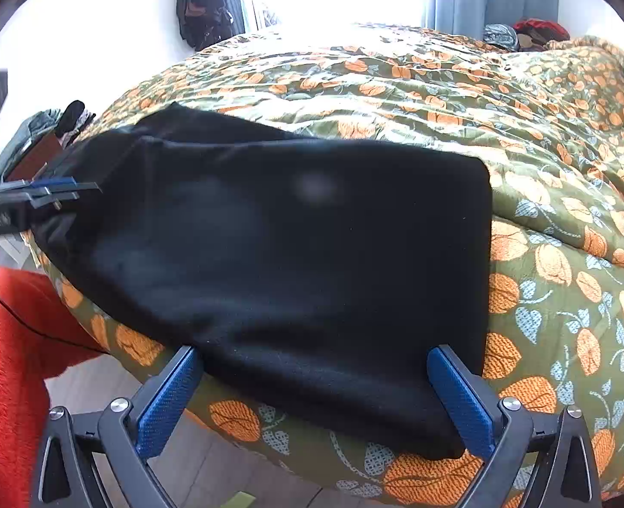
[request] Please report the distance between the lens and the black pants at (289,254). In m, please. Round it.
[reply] 0.13
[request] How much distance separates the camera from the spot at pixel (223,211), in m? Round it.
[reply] 0.16
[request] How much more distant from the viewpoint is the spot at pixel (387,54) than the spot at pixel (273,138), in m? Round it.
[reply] 0.33
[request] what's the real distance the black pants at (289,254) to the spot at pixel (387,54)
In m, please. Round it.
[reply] 0.69
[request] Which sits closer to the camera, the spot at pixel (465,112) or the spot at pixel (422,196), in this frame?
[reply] spot at pixel (422,196)
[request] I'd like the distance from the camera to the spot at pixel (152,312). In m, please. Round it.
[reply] 0.11
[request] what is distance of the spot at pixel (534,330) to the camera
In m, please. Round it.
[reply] 0.10
